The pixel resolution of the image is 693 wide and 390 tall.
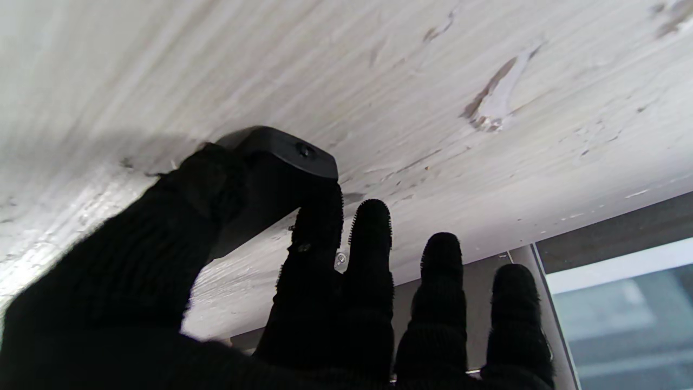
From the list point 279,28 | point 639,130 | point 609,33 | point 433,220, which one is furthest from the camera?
point 433,220

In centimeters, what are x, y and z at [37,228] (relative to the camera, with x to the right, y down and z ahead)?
(-12.8, 1.2, 12.2)

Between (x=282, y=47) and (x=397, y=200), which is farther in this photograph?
(x=397, y=200)

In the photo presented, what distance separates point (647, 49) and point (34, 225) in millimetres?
242

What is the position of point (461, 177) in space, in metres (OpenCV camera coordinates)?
(0.065, -0.012, 0.164)

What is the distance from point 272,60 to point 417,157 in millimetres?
80

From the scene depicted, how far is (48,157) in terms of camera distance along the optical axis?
0.089 m

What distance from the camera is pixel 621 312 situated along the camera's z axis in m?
0.369

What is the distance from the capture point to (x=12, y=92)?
0.226 ft

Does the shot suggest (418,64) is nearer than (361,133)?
Yes

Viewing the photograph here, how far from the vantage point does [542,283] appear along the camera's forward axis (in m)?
0.425

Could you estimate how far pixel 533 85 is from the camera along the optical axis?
107 mm

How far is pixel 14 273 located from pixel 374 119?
205 mm

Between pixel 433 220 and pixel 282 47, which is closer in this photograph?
pixel 282 47

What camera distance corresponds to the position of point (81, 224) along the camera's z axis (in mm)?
126

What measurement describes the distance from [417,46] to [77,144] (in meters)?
0.103

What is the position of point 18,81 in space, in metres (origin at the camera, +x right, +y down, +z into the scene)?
(-0.075, -0.027, 0.067)

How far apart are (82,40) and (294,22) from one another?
4.6 centimetres

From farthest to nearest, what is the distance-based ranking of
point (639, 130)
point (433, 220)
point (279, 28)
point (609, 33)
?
point (433, 220)
point (639, 130)
point (609, 33)
point (279, 28)

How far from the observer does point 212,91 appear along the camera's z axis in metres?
0.081

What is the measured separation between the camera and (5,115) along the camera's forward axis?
0.073 metres

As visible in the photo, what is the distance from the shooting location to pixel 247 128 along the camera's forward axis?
9.7cm

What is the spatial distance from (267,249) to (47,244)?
4.33 inches
